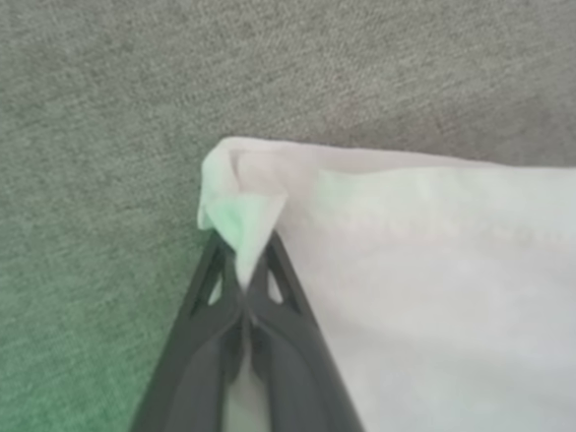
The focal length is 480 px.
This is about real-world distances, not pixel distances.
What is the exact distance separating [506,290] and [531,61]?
6.0cm

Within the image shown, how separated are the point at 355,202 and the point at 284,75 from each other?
0.034m

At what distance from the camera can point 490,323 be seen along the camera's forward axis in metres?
0.113

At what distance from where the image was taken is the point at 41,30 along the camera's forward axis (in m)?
0.101

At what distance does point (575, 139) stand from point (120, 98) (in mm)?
116

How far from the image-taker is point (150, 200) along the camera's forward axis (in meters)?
0.107

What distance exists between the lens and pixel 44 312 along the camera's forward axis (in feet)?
0.337

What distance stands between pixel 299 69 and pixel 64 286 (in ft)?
0.237

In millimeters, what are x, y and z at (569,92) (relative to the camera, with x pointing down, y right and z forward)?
(-33, 74, 130)

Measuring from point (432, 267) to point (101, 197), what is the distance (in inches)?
2.93

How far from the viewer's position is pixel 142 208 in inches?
4.19

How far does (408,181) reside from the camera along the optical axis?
111mm

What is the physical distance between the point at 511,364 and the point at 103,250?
9.3 cm

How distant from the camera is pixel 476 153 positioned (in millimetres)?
125

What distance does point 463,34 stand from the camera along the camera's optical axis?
4.85 inches

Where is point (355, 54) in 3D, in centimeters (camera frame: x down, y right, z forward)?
(-3.9, 1.7, 11.7)

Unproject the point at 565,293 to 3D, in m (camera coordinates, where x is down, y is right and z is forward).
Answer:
(0.018, 0.063, 0.118)

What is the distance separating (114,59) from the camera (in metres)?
0.104
